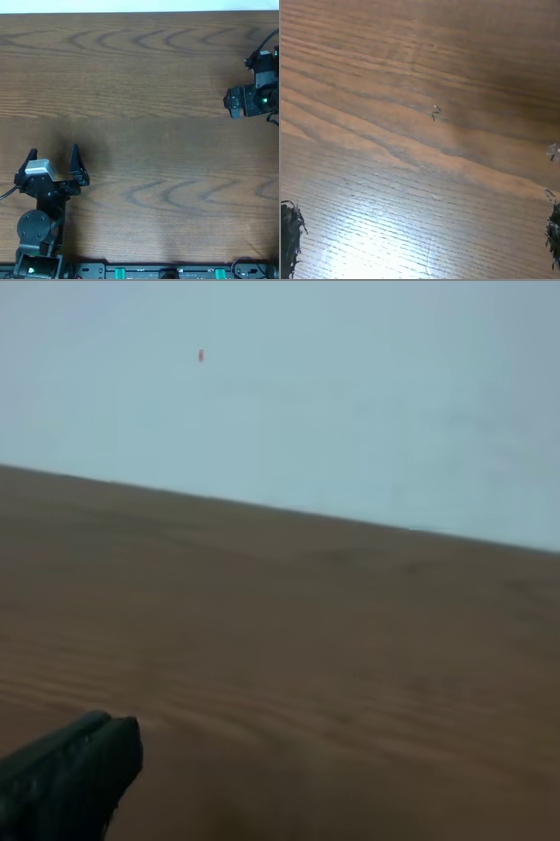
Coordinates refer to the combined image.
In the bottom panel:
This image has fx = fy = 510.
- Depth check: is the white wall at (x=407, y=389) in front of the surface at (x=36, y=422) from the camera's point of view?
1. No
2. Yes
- 2
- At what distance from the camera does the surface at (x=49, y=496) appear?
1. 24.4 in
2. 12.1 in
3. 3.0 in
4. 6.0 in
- 1
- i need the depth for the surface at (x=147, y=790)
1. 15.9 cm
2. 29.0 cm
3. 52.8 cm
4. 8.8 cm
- 2
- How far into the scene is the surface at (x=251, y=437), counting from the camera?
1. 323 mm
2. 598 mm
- 2
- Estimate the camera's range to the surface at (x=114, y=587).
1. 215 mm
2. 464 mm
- 2
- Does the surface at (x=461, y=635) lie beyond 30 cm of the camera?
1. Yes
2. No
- 1
